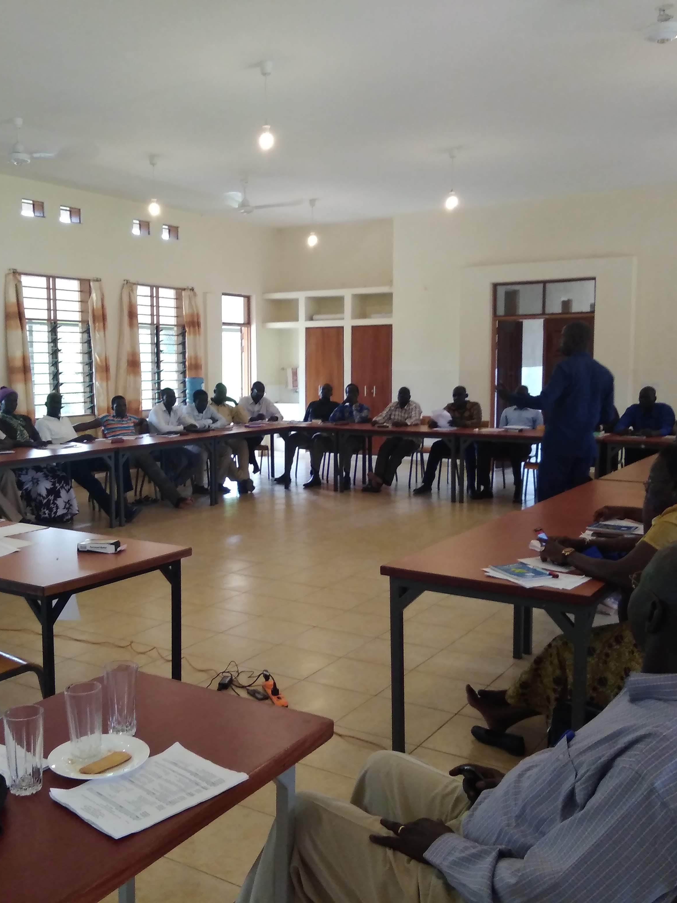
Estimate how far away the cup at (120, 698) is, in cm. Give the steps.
Opposite edges: (121, 661), (119, 734)
Real span: about 14.6 cm
Span in the image = sqrt((121 - 119)^2 + (734 - 661)^2) = 73 px
Focal length: about 970 px
Depth = focal length * real span / span in the image = 970 * 14.6 / 73 = 194.0 cm
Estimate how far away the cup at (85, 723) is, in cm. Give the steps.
Opposite edges: (83, 681), (83, 765)
Real span: about 16.1 cm
Span in the image = 765 - 681 = 84 px
Depth = focal length * real span / span in the image = 970 * 16.1 / 84 = 185.9 cm
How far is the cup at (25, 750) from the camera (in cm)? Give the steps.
Opposite edges: (23, 705), (22, 795)
Real span: about 15.4 cm
Span in the image = sqrt((23 - 22)^2 + (795 - 705)^2) = 90 px
Depth = focal length * real span / span in the image = 970 * 15.4 / 90 = 166.0 cm
